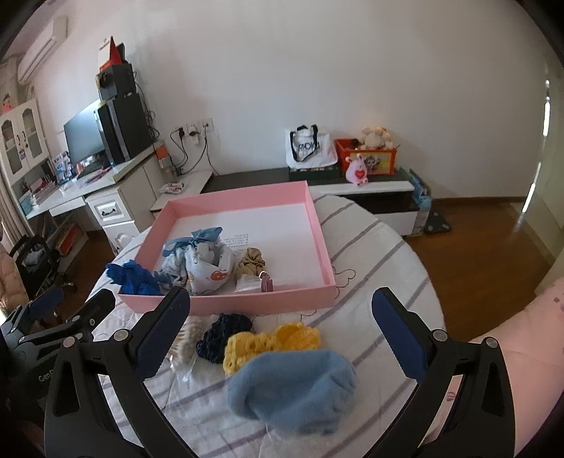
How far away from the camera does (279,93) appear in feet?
3.636

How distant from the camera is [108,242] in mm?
1756

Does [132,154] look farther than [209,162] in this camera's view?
No

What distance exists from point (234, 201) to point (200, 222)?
83 millimetres

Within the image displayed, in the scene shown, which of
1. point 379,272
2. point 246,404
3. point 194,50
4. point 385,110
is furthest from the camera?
point 385,110

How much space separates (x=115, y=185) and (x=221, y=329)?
1057 millimetres

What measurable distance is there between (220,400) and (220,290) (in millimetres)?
146

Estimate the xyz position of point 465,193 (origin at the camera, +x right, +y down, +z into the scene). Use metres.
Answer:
(1.755, -0.317, 1.480)

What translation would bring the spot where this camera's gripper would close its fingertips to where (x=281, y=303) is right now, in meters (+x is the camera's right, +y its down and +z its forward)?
(0.002, 0.049, 0.107)

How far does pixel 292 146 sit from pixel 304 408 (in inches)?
47.94

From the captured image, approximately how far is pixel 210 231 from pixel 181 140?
126.2 cm

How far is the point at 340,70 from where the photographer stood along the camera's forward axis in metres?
1.005

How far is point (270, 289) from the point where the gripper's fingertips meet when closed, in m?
0.115

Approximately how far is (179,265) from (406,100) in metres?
1.546

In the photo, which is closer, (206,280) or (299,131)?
(206,280)

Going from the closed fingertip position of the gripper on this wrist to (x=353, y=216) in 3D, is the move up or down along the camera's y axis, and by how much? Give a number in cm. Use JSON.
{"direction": "up", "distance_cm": 5.7}

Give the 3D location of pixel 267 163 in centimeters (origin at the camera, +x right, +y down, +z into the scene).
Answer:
(-8.2, -42.1, 139.2)

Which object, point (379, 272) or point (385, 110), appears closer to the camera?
point (379, 272)

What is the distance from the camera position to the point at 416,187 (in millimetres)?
1160

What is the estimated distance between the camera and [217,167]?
4.584ft

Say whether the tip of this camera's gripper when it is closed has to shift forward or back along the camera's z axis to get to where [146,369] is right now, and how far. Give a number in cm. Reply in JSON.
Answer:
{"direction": "back", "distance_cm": 7.4}

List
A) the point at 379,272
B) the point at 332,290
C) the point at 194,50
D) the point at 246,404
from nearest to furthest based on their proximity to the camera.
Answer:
1. the point at 246,404
2. the point at 332,290
3. the point at 379,272
4. the point at 194,50

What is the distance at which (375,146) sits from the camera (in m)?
1.122

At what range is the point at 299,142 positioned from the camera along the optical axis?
1172 mm

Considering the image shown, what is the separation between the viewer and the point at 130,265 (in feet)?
0.796

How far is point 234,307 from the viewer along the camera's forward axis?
0.237 metres

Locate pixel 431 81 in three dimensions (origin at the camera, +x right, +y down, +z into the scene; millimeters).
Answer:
(1034, -997, 949)
